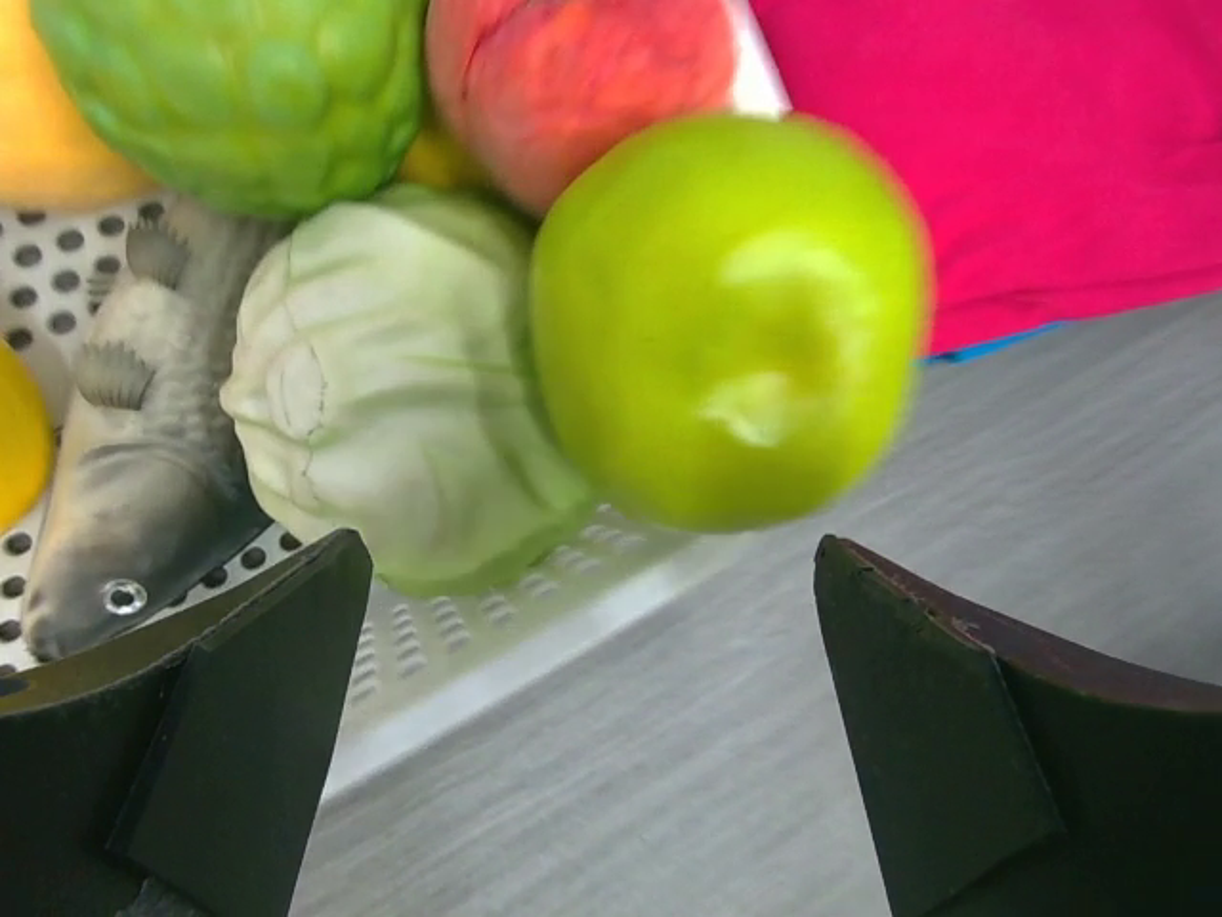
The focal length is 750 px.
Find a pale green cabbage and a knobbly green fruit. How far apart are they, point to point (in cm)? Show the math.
Pale green cabbage: at (394, 411), depth ≈ 14.4 cm
Knobbly green fruit: at (239, 86), depth ≈ 13.0 cm
Gap across the image ≈ 6.1 cm
Depth gap = 14.4 − 13.0 = 1.4 cm
Distance = √(gap across the image² + depth gap²) = √(6.1² + 1.4²) = 6.3 cm
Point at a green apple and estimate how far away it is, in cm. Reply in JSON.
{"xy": [736, 316], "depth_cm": 11.0}
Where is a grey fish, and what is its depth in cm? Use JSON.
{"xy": [125, 497], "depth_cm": 18.0}
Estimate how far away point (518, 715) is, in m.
0.24
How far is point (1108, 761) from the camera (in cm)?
6.5
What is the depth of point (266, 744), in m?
0.10
